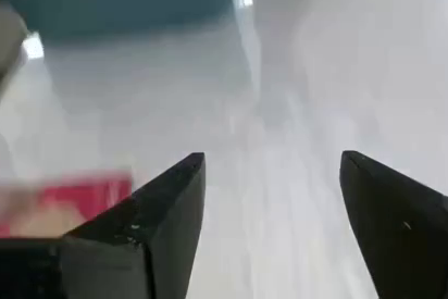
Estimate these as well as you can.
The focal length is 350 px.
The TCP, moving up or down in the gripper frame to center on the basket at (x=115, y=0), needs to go 3.0 cm up.
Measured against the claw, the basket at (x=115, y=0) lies left.
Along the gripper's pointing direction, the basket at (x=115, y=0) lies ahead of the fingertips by 27.7 cm.
